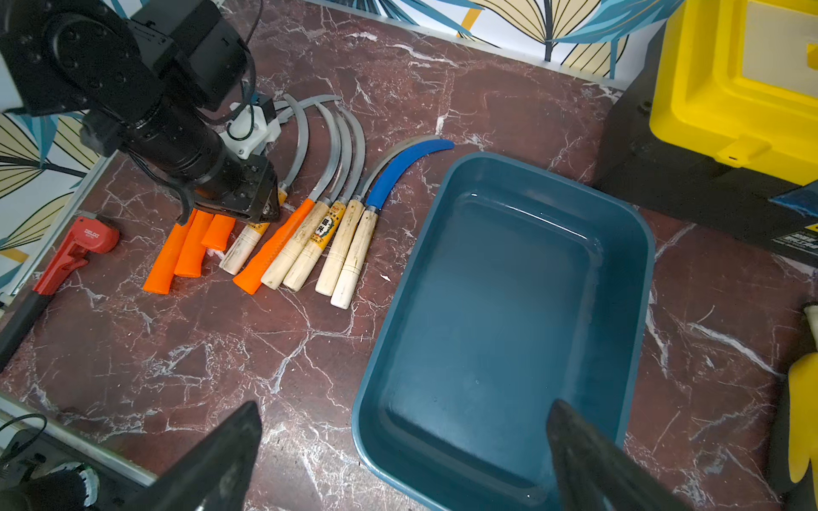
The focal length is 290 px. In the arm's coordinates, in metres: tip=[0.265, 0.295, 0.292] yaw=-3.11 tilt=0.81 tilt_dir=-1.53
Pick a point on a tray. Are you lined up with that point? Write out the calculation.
Tray: at (510, 309)
Spot straight below the gripper: (404, 378)
Error right in the image ~ 0.137 m
Error up in the image ~ 0.079 m
Image right, in the arm's axes = (cos(yaw), sin(yaw)) = (cos(-3.11), sin(-3.11)) = (-1.000, -0.032)
Image up, in the arm's axes = (-sin(yaw), cos(yaw)) = (0.032, -1.000)
Move = error right * image right + error up * image up = 0.137 * (-1.000, -0.032) + 0.079 * (0.032, -1.000) = (-0.134, -0.083) m
Target = tip + move = (0.265, 0.295) + (-0.134, -0.083) = (0.131, 0.212) m
Distance to move = sqrt((-0.134)**2 + (-0.083)**2) = 0.158 m
Lined up (within 0.02 m)? 0.158 >= 0.02, so no
